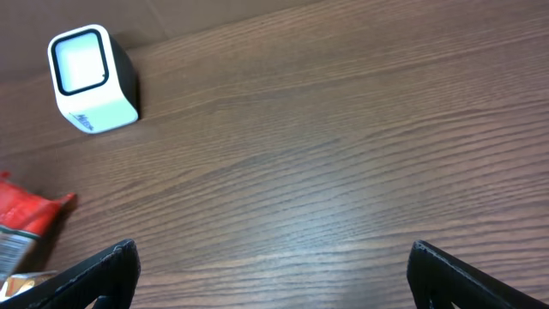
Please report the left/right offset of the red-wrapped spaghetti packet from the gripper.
Left 0.294 m
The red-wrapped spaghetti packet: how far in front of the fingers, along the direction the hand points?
About 0.200 m
